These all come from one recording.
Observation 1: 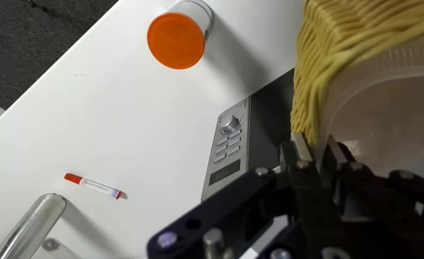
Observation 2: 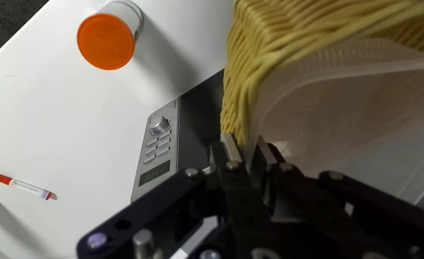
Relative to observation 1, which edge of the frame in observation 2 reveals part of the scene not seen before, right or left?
right
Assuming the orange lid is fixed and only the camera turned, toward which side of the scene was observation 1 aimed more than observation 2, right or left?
left
